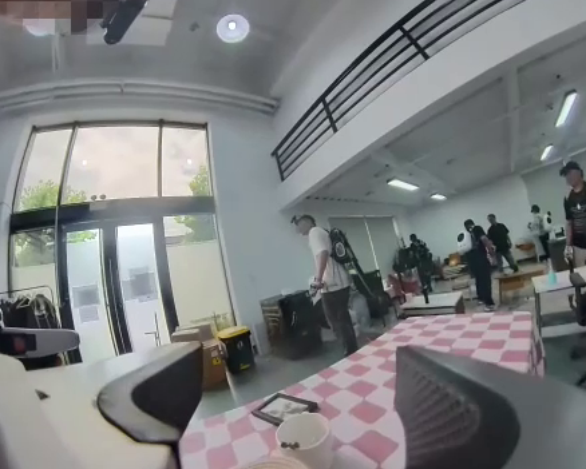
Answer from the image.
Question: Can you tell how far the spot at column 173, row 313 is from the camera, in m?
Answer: 2.650 metres

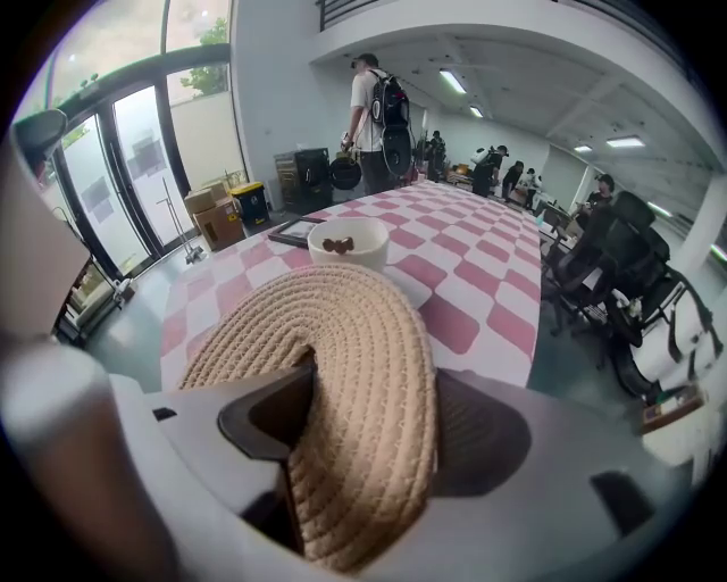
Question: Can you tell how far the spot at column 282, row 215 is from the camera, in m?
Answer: 2.328 metres

